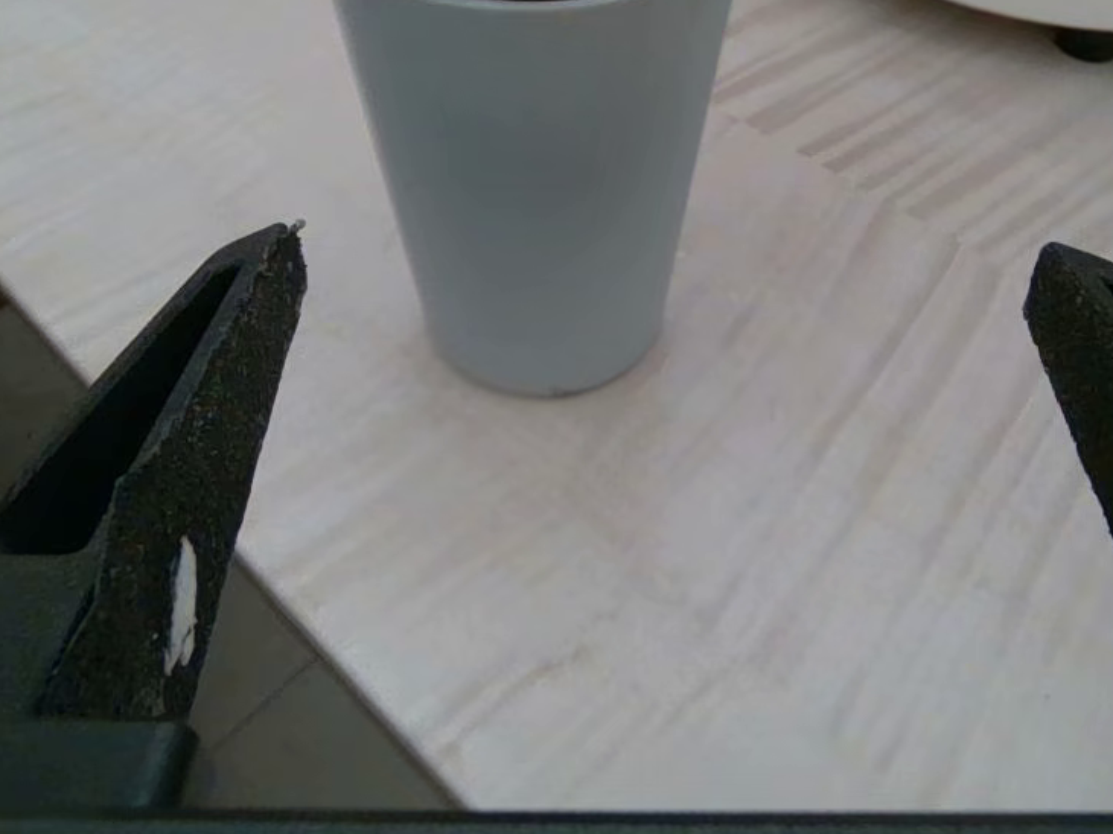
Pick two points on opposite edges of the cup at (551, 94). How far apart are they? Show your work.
Physical size ~ 7.0 cm
Opposite edges: (346, 49), (702, 127)
Size in pixels = sqrt((702 - 346)**2 + (127 - 49)**2) = 364 px
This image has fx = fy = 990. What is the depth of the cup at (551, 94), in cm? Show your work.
Depth = focal length * physical size / size in pixels = 990 * 7.0 / 364 = 19.0 cm
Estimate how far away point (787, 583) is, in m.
0.207
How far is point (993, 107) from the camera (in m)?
0.314
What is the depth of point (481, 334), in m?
0.230
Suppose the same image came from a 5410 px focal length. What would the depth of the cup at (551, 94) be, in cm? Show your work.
Depth = focal length * physical size / size in pixels = 5410 * 7.0 / 364 = 104.0 cm
